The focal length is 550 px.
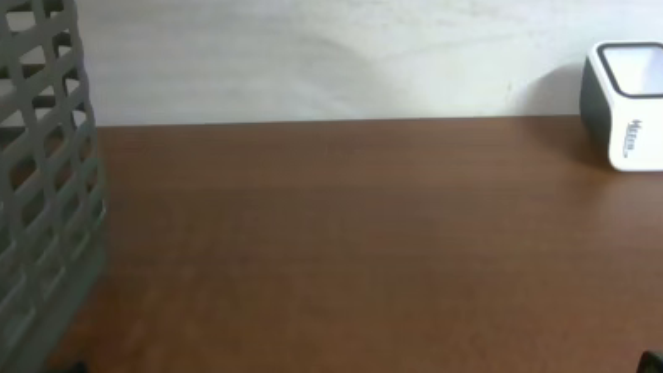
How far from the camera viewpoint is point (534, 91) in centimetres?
59.6

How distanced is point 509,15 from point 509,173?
0.179 metres

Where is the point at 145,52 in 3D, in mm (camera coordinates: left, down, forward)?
(203, -146, 611)

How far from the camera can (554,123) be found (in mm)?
585

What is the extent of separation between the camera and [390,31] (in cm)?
57.8

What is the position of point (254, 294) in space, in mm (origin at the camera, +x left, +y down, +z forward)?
(52, 74, 376)

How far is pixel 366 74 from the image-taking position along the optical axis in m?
0.604

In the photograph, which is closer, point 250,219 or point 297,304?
point 297,304

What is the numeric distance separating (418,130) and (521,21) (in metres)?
0.156

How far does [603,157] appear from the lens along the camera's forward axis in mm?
513

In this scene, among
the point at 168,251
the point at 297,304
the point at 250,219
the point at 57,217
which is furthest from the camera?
the point at 250,219

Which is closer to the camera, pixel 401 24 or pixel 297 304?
pixel 297 304

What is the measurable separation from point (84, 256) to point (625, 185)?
0.435 m

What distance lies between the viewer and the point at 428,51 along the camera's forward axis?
23.03 inches

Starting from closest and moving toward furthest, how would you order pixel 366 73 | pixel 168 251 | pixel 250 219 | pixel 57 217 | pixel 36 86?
pixel 36 86
pixel 57 217
pixel 168 251
pixel 250 219
pixel 366 73

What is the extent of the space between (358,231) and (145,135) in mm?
312

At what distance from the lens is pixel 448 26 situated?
0.570 m

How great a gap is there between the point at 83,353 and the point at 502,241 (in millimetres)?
297

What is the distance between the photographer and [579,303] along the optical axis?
1.126ft

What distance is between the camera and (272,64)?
60.7cm

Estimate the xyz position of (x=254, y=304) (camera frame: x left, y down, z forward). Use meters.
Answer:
(0.051, 0.079, 0.367)

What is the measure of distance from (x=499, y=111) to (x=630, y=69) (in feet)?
0.486

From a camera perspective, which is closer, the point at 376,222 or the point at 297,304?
the point at 297,304
